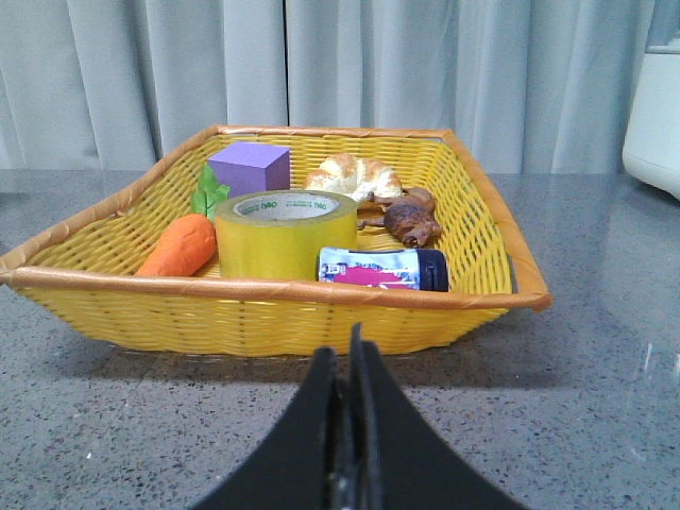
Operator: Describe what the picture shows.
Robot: A yellow basket with a brown rim holds a roll of tape, a purple cube, a toy carrot, a small cylinder with a colourful label and a few other items, with a dark gripper in the foreground.
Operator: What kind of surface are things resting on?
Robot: A speckled grey tabletop or counter
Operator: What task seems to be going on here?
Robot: The gripper seems to be about to pick something out of the container in front of it, or to put something in.
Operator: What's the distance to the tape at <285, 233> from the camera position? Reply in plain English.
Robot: Looks like 0.359 m.
